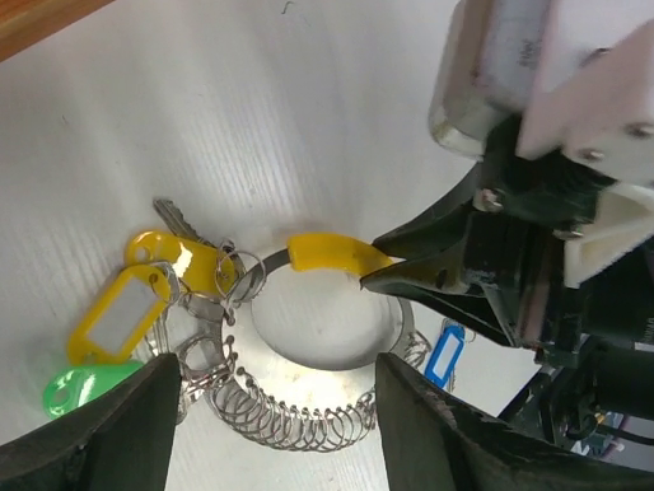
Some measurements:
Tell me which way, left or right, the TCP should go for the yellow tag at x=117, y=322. Left, judging by the image.
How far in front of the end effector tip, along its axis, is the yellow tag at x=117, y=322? 3.5 cm in the pointing direction.
